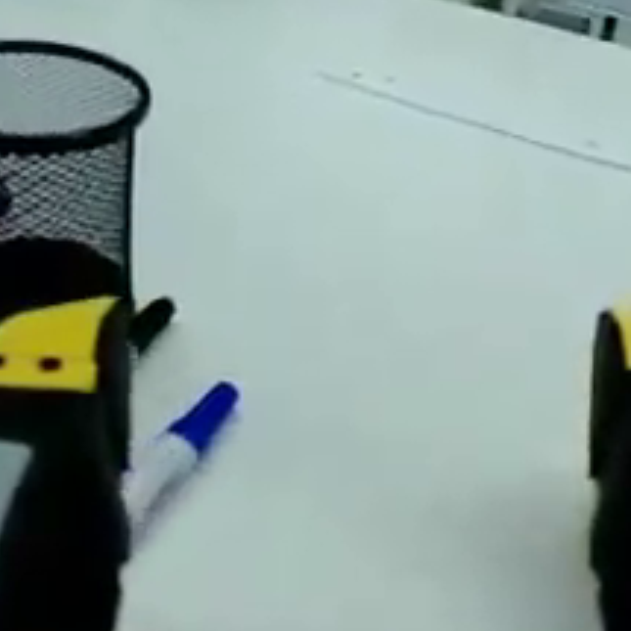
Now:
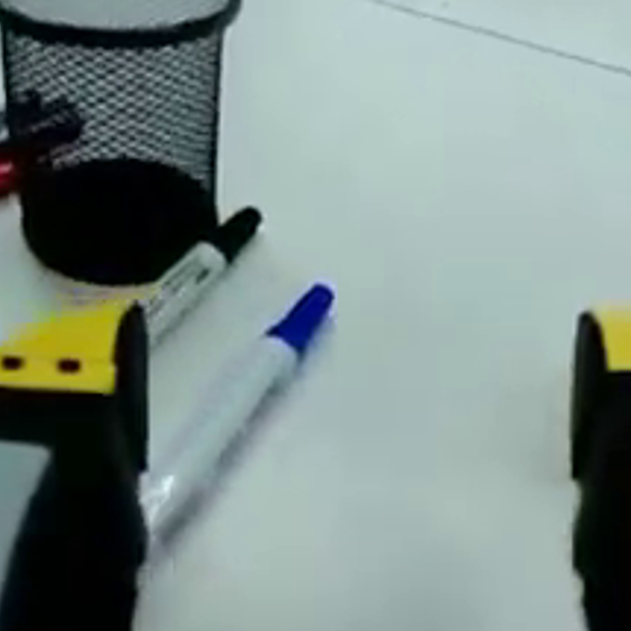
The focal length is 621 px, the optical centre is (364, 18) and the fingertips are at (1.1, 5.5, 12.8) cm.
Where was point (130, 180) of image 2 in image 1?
[50, 260]
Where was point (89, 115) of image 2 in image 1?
[12, 196]
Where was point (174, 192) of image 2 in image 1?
[93, 273]
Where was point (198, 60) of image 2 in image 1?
[103, 159]
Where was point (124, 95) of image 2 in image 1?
[38, 188]
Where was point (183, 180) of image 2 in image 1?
[102, 262]
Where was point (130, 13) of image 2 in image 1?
[42, 109]
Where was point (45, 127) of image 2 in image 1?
out of view
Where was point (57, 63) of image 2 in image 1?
out of view
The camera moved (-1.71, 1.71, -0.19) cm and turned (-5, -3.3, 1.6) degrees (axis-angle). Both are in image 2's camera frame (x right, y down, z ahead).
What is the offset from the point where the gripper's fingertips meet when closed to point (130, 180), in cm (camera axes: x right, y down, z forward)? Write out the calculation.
In image 1: (50, 260)
Lens distortion: too large to triangulate
Depth ≈ 17.9 cm
Right of the camera ≈ -7.3 cm
Down from the camera ≈ 5.1 cm
From the fingertips = (right, down, depth) - fingertips = (-7.3, 5.1, 17.9) - (1.1, 5.5, 12.8) = (-8.4, -0.4, 5.1) cm
Between the fingers? no
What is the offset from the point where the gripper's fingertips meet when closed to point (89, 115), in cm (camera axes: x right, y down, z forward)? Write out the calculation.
In image 1: (12, 196)
Lens distortion: too large to triangulate
Depth ≈ 16.8 cm
Right of the camera ≈ -8.1 cm
Down from the camera ≈ 2.9 cm
From the fingertips = (right, down, depth) - fingertips = (-8.1, 2.9, 16.8) - (1.1, 5.5, 12.8) = (-9.2, -2.6, 4.0) cm
Between the fingers? no
